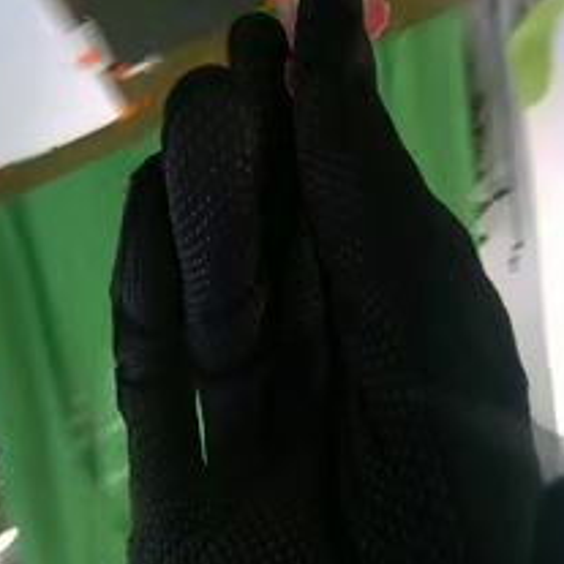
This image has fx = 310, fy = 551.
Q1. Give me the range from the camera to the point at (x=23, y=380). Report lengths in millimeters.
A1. About 1097 millimeters.

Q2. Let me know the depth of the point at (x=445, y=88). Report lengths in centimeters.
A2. About 135.2 centimeters.

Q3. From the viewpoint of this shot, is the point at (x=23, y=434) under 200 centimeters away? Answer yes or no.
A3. Yes.

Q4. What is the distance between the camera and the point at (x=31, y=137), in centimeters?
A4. About 28.1 centimeters.

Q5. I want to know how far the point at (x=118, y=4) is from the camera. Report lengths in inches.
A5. About 7.8 inches.

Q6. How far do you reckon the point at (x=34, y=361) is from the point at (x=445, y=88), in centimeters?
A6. About 176.4 centimeters.

